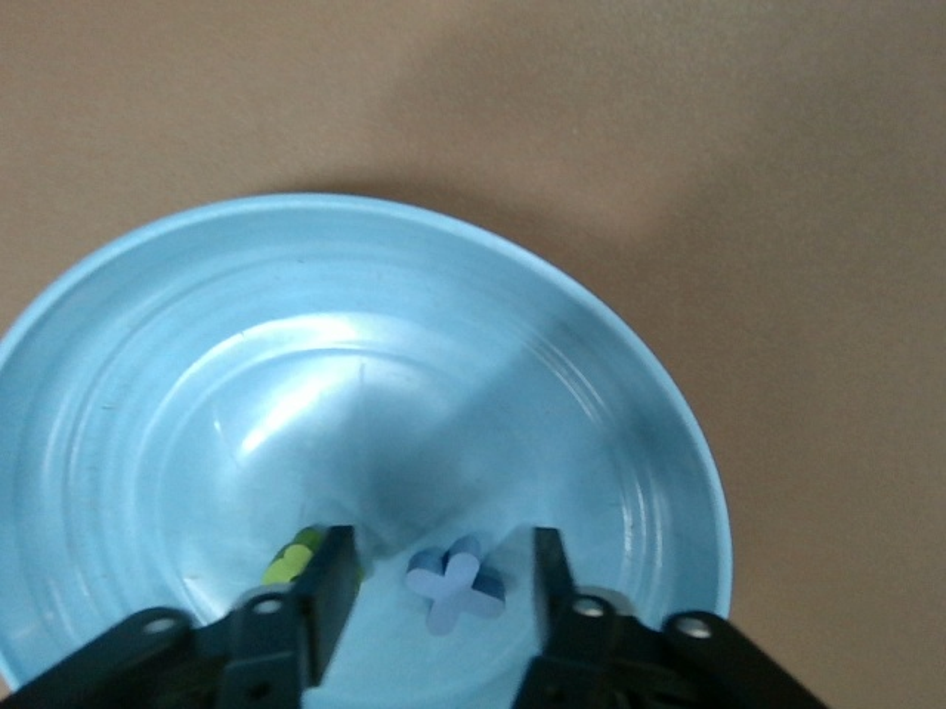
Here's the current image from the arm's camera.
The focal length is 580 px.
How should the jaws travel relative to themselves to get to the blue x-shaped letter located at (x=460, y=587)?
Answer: Right by 0.005 m, down by 0.002 m and back by 0.002 m
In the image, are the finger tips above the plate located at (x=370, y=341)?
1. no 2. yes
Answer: 1. no
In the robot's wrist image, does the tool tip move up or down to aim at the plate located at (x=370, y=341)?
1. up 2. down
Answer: 1. up
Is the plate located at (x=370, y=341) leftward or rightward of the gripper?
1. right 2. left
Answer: 2. left
